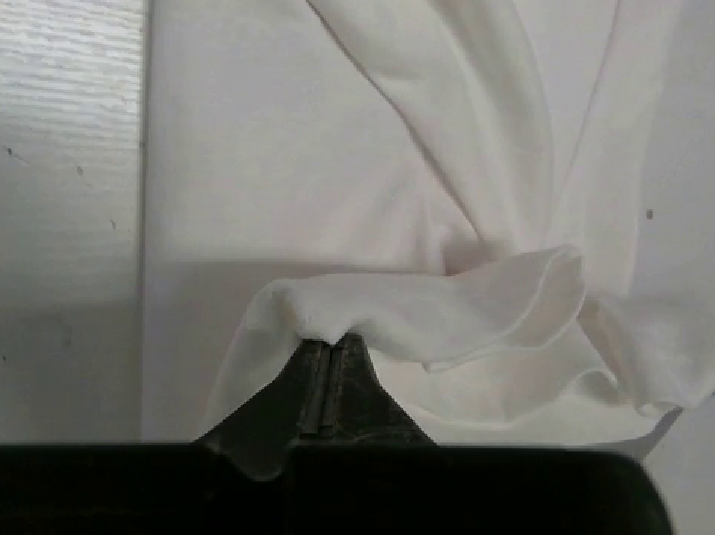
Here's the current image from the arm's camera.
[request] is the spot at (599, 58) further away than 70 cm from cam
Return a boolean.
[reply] False
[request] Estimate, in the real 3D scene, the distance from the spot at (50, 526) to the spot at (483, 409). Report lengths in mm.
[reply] ~216 mm.
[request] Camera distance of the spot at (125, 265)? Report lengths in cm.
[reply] ~19.1 cm.
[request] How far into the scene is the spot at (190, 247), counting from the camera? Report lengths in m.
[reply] ~0.201 m.
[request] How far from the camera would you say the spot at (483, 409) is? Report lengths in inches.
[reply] ~9.2 in.
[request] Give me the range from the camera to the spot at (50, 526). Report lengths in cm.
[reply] ~3.1 cm.
